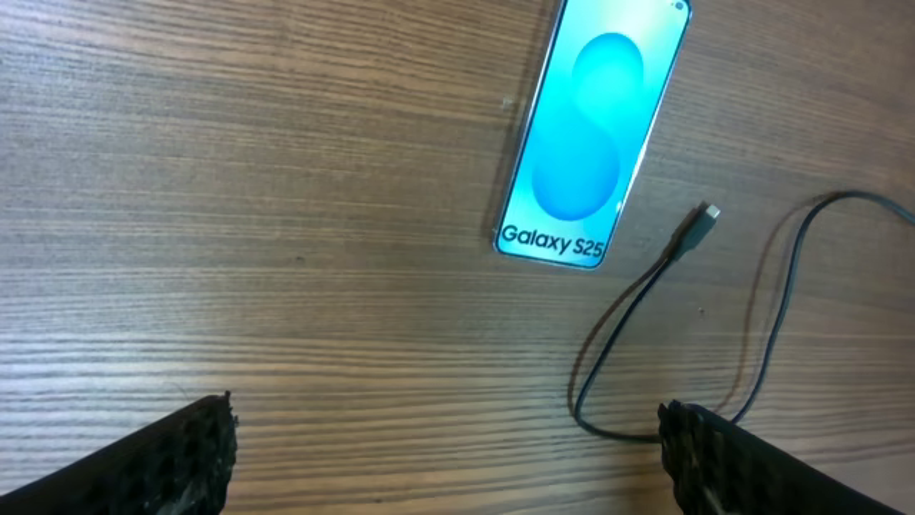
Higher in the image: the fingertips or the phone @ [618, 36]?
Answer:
the phone @ [618, 36]
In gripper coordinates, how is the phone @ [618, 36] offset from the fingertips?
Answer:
7.9cm right, 7.1cm up and 17.9cm forward
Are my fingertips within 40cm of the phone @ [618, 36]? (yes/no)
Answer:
yes
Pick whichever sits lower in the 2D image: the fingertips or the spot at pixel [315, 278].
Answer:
the fingertips
